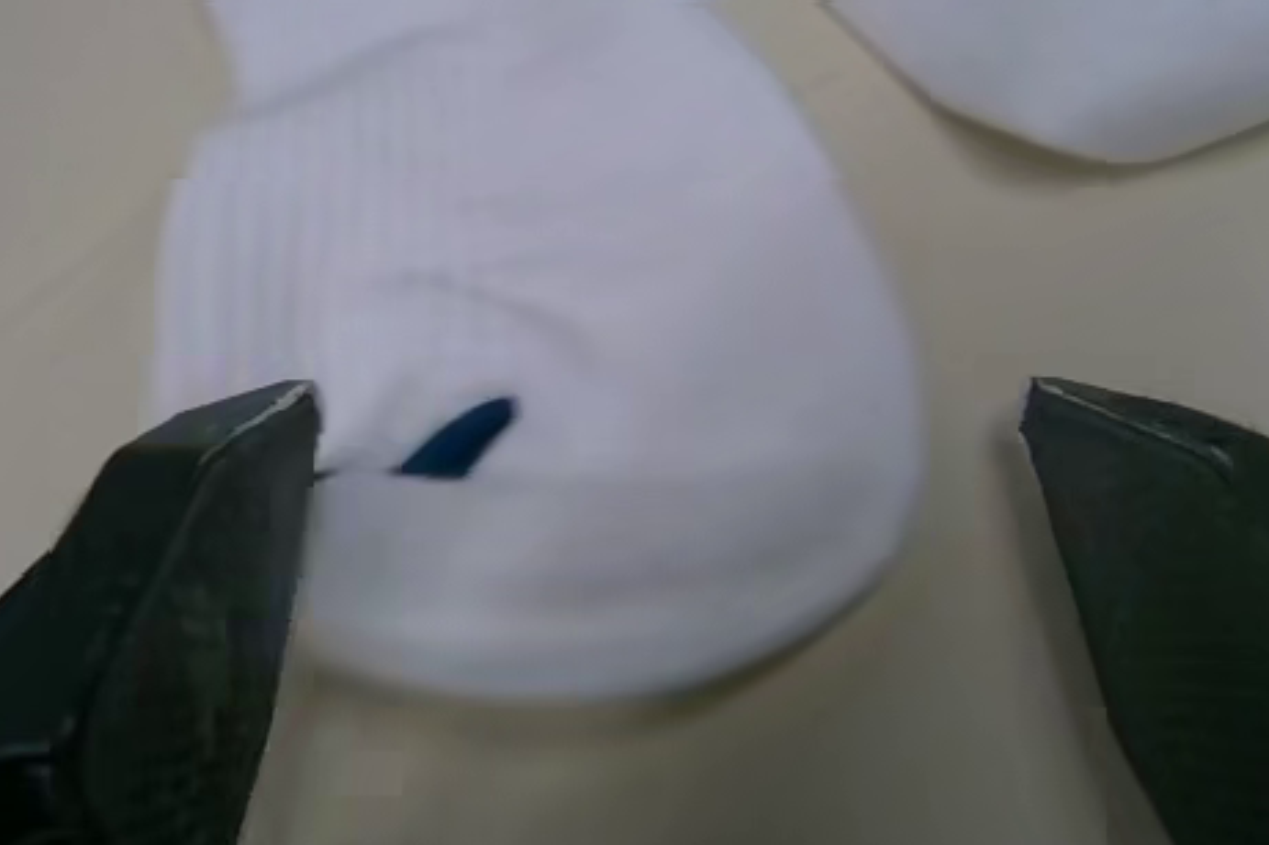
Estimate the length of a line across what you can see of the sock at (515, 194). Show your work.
Physical size ≈ 8.4 cm
Opposite edges: (158, 380), (762, 67)
Apparent size = √((762 - 158)² + (380 - 67)²) = 680 px
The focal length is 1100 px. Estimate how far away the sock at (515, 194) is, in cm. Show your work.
Depth = focal length × physical size / apparent size = 1100 × 8.4 / 680 = 13.6 cm
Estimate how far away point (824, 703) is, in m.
0.097
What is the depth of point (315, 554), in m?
0.101
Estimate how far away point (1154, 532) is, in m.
0.078
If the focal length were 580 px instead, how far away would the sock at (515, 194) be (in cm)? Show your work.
Depth = focal length × physical size / apparent size = 580 × 8.4 / 680 = 7.2 cm
